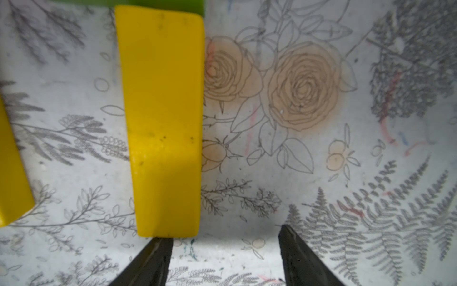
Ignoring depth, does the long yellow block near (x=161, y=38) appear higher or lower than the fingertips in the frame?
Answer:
higher
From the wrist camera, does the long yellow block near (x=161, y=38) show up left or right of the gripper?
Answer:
left
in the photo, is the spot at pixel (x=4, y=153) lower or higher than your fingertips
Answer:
higher
